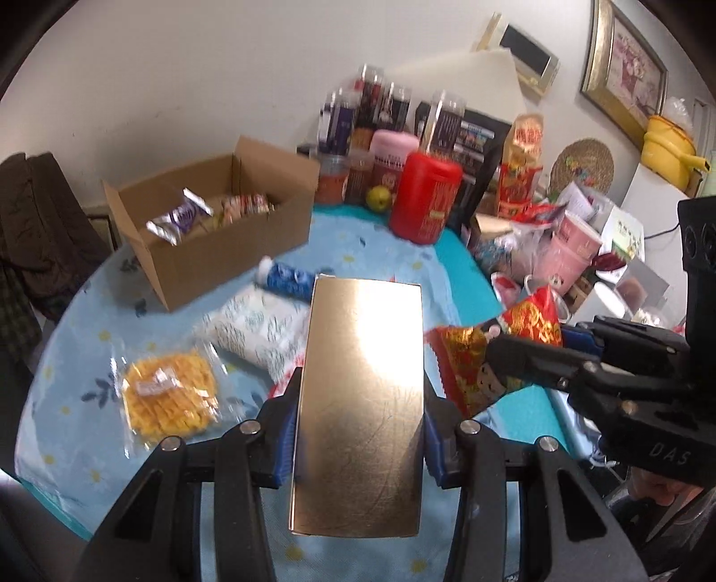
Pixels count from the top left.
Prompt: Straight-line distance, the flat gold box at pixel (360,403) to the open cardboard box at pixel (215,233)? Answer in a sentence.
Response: The direct distance between the flat gold box at pixel (360,403) and the open cardboard box at pixel (215,233) works out to 0.241 m.

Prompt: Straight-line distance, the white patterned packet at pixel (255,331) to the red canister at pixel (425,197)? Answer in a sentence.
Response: The direct distance between the white patterned packet at pixel (255,331) and the red canister at pixel (425,197) works out to 0.331 m.

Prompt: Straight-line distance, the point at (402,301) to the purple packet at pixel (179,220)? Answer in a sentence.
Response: The direct distance between the point at (402,301) and the purple packet at pixel (179,220) works out to 0.370 m.

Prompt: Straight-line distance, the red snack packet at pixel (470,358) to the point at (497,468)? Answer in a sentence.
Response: The direct distance between the red snack packet at pixel (470,358) and the point at (497,468) works out to 0.070 m.

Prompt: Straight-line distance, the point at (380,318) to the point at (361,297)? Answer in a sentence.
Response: The direct distance between the point at (380,318) and the point at (361,297) works out to 0.011 m.

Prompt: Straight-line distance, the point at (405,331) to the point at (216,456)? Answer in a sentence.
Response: The direct distance between the point at (405,331) and the point at (216,456) works out to 0.077 m.

